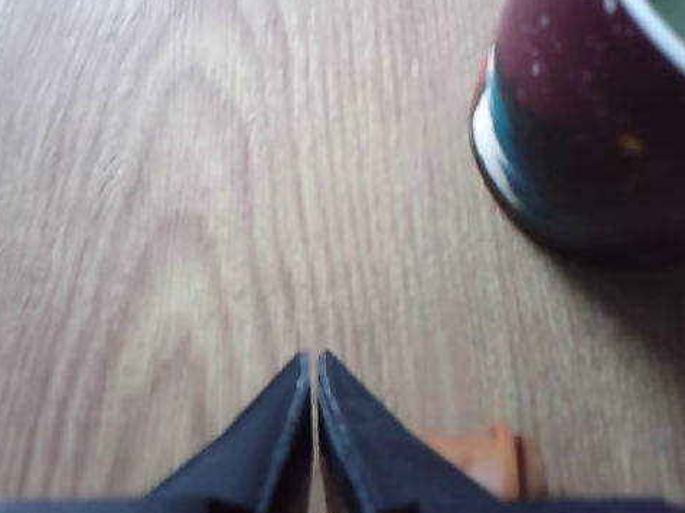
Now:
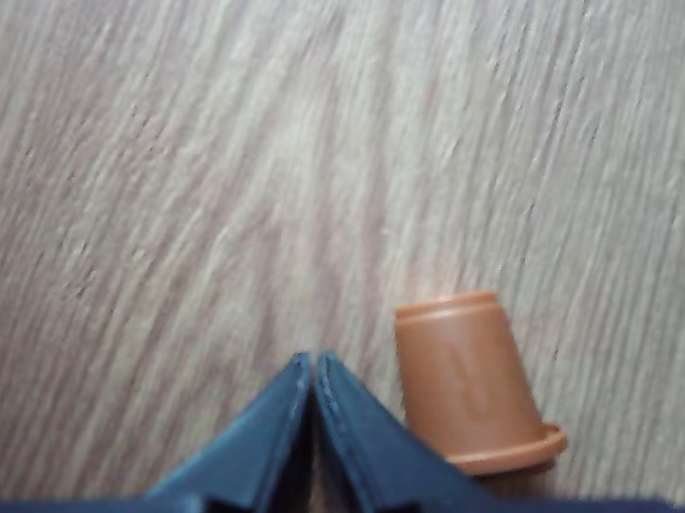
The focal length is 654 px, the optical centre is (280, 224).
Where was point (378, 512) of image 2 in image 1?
on the gripper
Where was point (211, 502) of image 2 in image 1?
on the gripper
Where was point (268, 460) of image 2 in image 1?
on the gripper
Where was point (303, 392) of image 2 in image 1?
on the gripper
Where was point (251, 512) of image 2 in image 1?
on the gripper
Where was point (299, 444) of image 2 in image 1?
on the gripper
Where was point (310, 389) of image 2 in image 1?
on the gripper
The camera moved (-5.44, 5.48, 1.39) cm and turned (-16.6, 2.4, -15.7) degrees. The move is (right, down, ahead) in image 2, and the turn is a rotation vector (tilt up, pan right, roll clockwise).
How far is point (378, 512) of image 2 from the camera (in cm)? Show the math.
In image 1: it moves with the camera, so can't triangulate
Estimated depth ≈ 7.5 cm
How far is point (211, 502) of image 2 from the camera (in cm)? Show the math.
In image 1: it moves with the camera, so can't triangulate
Estimated depth ≈ 5.8 cm
